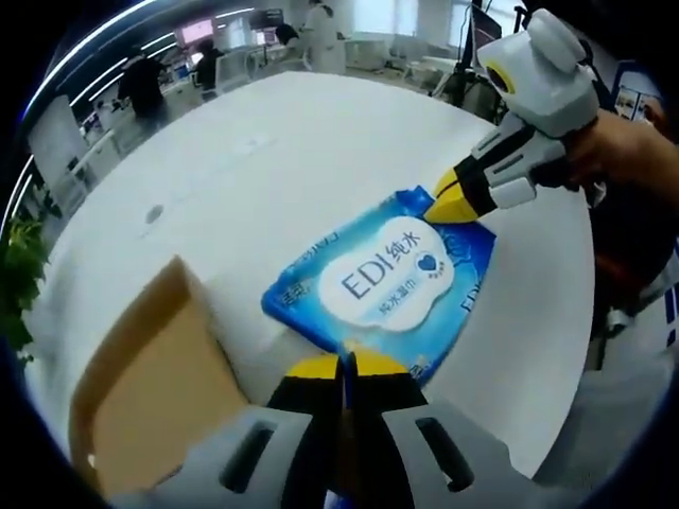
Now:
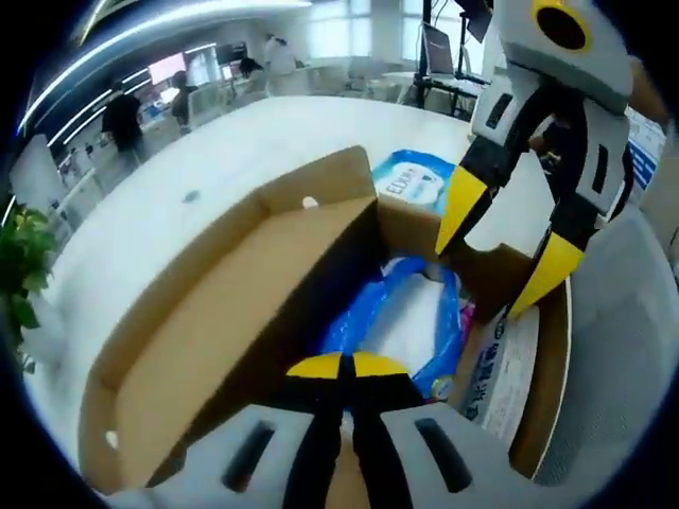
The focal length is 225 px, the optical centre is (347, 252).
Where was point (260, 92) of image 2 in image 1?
[297, 60]
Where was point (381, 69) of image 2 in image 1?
[424, 51]
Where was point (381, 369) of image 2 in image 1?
on the gripper
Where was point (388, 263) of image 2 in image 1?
hidden
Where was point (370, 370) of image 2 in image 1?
on the gripper
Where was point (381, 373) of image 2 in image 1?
on the gripper
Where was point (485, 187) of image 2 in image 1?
moved
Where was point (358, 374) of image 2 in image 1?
on the gripper
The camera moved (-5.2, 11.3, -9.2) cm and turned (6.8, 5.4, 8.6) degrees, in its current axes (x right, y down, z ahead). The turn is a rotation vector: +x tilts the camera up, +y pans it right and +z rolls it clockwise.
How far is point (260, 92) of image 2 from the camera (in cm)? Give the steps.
In image 1: (297, 60)
Lens distortion: too large to triangulate
Depth by eye ~ 232.6 cm
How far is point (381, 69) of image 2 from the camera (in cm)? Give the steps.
In image 1: (424, 51)
Lens distortion: too large to triangulate
Depth by eye ~ 320.3 cm
